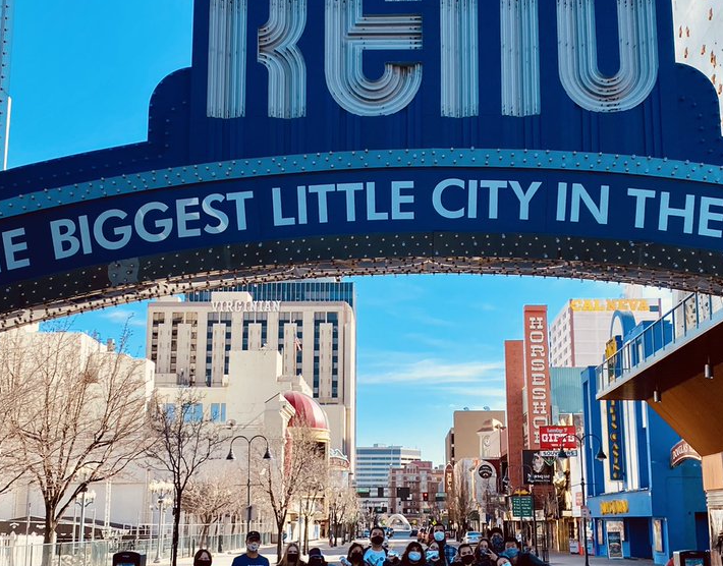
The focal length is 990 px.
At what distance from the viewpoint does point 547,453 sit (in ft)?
244

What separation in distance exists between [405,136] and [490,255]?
7.61ft

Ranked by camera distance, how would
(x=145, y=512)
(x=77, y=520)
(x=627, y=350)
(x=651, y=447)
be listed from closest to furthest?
(x=627, y=350) → (x=651, y=447) → (x=77, y=520) → (x=145, y=512)

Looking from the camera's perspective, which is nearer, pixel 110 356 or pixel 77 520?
pixel 110 356

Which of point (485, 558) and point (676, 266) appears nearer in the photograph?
point (676, 266)

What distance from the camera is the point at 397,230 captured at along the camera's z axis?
1398cm

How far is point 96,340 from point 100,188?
42.5 metres

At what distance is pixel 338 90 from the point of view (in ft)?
50.5

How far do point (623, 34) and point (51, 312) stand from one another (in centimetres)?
989

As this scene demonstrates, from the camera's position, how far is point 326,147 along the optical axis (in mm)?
15218

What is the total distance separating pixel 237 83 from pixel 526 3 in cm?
468

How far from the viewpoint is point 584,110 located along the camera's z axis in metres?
15.2

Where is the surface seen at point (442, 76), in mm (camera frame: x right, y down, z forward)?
(1262, -3195, 15402)

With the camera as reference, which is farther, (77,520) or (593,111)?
(77,520)

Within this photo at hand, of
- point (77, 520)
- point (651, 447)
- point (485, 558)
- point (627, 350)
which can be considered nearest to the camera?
point (485, 558)

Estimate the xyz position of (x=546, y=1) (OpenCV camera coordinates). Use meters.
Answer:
(2.88, -4.39, 15.38)

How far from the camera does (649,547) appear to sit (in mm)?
51212

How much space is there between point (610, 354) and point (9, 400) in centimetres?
2438

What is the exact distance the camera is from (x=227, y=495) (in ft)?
232

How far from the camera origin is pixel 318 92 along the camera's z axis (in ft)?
50.4

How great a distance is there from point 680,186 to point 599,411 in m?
46.5

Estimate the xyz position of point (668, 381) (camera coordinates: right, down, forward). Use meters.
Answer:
(11.10, 3.55, 35.08)

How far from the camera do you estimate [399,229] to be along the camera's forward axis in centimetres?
1397
